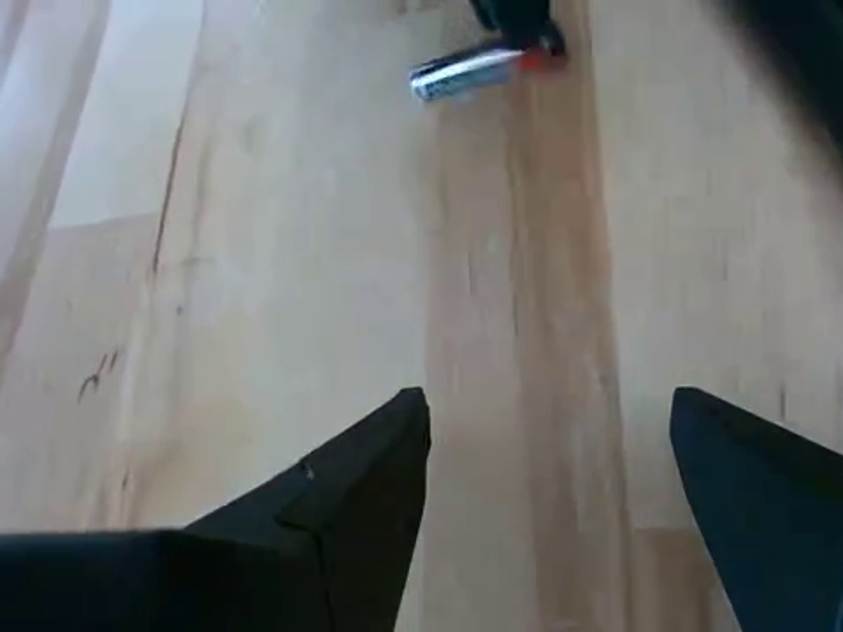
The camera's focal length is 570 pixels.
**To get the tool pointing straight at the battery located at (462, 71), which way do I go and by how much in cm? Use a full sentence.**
Aligning the claw with the battery located at (462, 71) in the tool frame takes 2.3cm to the left and 6.5cm up.

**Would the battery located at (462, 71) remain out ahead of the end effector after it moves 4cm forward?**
yes

